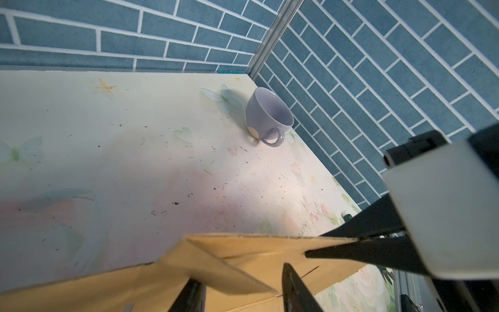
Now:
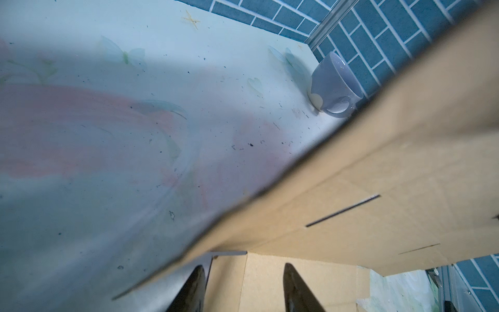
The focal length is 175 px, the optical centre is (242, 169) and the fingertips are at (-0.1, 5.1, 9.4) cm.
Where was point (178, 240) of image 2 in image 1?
out of view
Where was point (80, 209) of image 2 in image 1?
out of view
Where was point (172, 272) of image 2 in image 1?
out of view
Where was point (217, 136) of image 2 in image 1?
[133, 207]
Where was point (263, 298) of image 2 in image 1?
out of view
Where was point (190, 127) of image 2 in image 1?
[98, 208]
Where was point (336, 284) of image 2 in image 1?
out of view
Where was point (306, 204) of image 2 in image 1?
out of view
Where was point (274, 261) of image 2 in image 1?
out of view
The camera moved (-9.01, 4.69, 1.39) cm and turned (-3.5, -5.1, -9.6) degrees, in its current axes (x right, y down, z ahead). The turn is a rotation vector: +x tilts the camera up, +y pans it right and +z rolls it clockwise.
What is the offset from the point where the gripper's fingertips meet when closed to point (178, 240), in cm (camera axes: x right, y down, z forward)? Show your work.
Match in image 1: out of view, so can't triangulate
Estimated depth ≈ 15.1 cm
Right of the camera ≈ -5.6 cm
Down from the camera ≈ 5.6 cm
Offset = (right, down, depth) - fingertips = (-5.6, 5.6, 15.1) - (-0.1, 5.1, 9.4) = (-5.5, 0.5, 5.7) cm
Would the fingertips close on that exact spot? no
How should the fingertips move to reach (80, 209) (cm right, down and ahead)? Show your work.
Match in image 1: out of view, so can't triangulate
Estimated depth ≈ 12.5 cm
Right of the camera ≈ -11.6 cm
Down from the camera ≈ 2.5 cm
Offset = (right, down, depth) - fingertips = (-11.6, 2.5, 12.5) - (-0.1, 5.1, 9.4) = (-11.5, -2.6, 3.1) cm
Would the fingertips close on that exact spot? no
